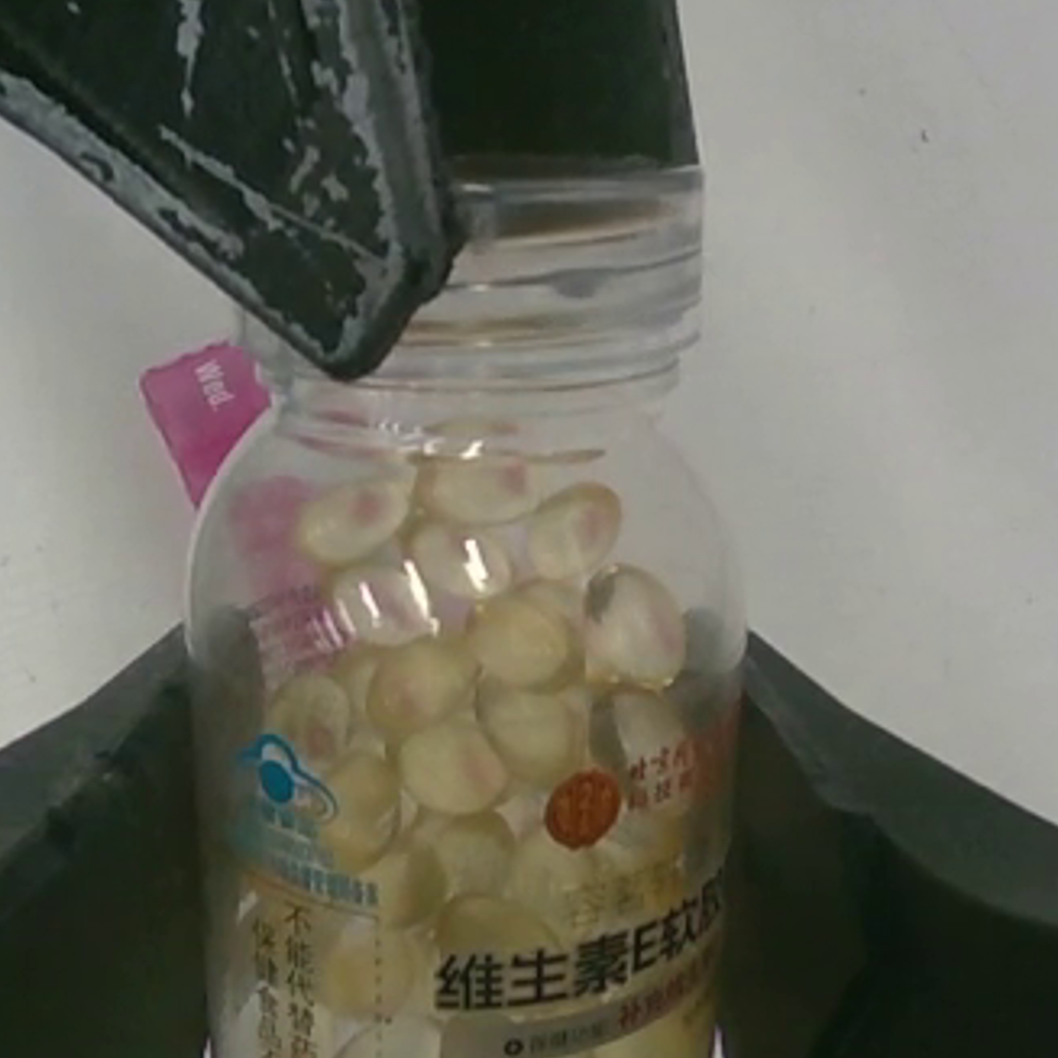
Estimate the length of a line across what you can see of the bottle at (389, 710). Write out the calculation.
True size ≈ 4.6 cm
Edges: (195, 710), (736, 710)
Size in pixels = 736 - 195 = 541 px
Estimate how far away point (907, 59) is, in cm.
46.8
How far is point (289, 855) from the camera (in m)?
0.100
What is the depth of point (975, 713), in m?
0.372
